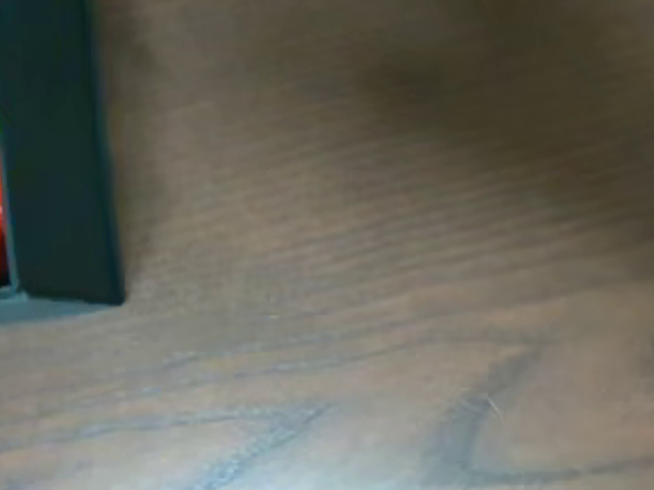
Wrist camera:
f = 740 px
> Which is further off, point column 37, row 57 or point column 200, row 327? Answer in JSON.
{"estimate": "point column 200, row 327"}
> the depth at point column 273, row 110? Give it in cm. Answer in JSON.
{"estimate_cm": 28.8}
> Quick one: depth of point column 484, row 262? Give it in cm. Answer in JSON.
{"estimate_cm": 27.5}
> How far is point column 248, row 277 from where the picture was taken? Give it in cm. Answer in JSON.
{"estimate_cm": 28.0}
> Work out how far point column 428, row 454 is from the camera's viewpoint. Give it in cm. Answer in JSON.
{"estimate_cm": 26.8}
> From point column 248, row 277, how far is point column 484, row 262? Give it in cm. Answer in JSON.
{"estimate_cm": 8.9}
> distance camera point column 26, row 461
Give it in cm. Answer in JSON.
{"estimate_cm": 27.6}
